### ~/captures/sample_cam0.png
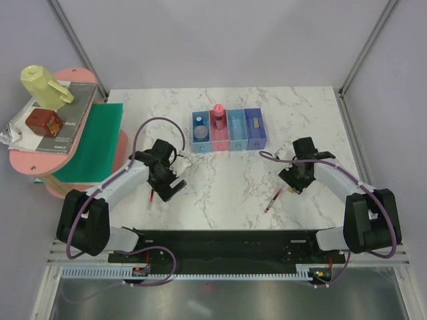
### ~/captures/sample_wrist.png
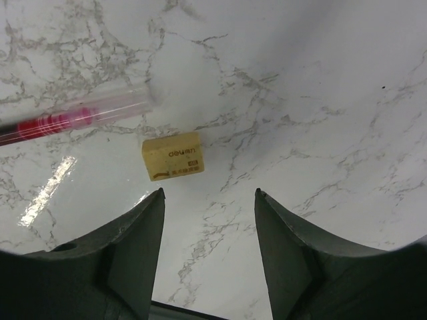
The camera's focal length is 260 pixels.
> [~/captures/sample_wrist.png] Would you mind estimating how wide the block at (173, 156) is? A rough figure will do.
3cm
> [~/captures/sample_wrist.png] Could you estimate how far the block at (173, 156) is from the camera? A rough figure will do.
14cm
